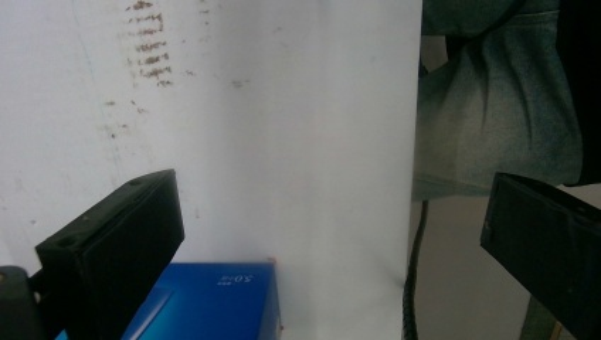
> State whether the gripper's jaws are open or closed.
Open
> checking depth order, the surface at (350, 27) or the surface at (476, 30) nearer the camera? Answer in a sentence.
Comparing how far the surface at (350, 27) and the surface at (476, 30) are from the camera, the nearer is the surface at (350, 27).
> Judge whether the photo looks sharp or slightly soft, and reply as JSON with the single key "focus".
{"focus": "slightly soft"}
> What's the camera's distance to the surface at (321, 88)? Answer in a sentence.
In camera coordinates, the surface at (321, 88) has a depth of 10.8 inches.
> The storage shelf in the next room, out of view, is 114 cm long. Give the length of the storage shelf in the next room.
The storage shelf in the next room is 114 cm long.
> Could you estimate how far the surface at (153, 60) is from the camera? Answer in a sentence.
In this image, the depth of the surface at (153, 60) is roughly 10.9 inches.
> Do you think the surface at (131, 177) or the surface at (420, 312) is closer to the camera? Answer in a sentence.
Weighing the surface at (131, 177) against the surface at (420, 312) for camera distance, the nearer is the surface at (131, 177).
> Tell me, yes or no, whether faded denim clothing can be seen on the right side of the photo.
Yes, faded denim clothing can be seen on the right side.
